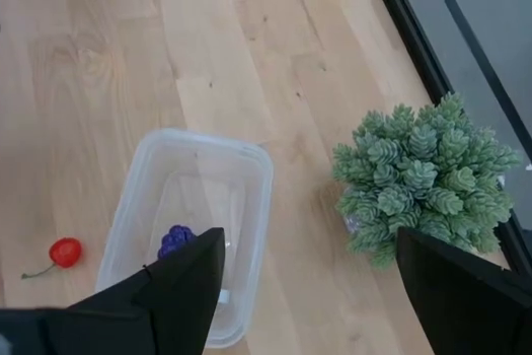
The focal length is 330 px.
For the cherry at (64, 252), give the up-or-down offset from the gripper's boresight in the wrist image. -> The gripper's vertical error to the cherry at (64, 252), expressed in its own frame, is 98 mm down.
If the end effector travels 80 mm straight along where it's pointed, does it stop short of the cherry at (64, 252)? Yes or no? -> yes
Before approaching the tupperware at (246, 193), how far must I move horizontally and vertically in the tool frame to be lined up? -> To center the tupperware at (246, 193) on the tool axis, the gripper moves 44 mm left and 73 mm down.
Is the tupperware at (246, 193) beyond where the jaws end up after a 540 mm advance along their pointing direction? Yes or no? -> no
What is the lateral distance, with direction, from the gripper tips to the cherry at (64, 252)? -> Seen from the wrist camera, the cherry at (64, 252) is offset from the fingertips by 197 mm left.
